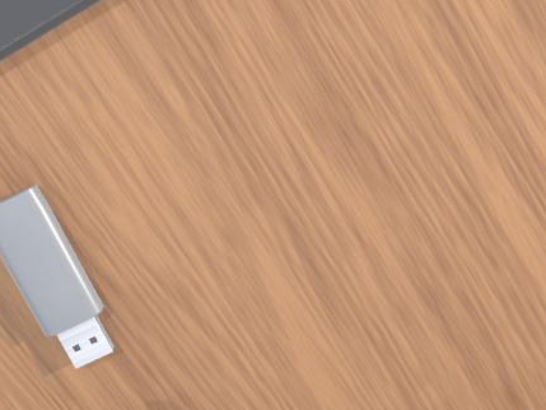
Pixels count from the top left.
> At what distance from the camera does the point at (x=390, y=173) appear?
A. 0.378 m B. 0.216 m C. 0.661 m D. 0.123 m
B
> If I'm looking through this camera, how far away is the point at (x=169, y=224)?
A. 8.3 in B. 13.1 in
A
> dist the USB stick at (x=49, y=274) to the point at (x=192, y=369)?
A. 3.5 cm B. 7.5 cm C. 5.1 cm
C
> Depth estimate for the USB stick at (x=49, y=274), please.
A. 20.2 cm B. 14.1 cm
A
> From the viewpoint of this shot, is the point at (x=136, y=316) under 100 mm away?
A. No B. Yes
A
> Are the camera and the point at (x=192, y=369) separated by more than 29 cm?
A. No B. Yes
A
